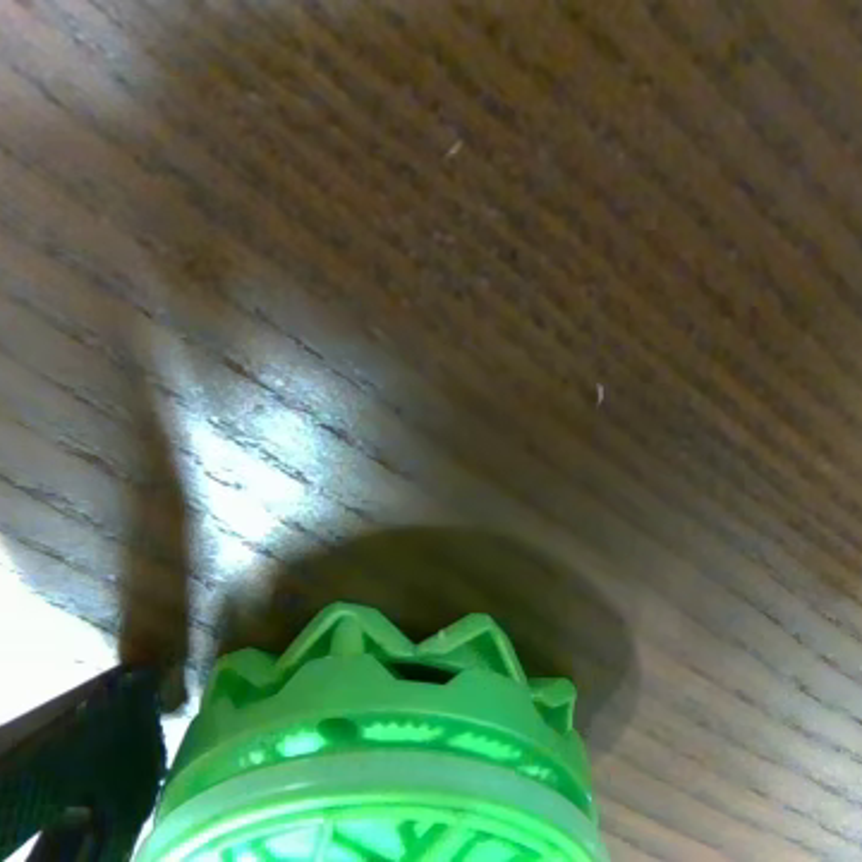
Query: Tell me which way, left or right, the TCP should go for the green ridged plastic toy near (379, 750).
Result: left
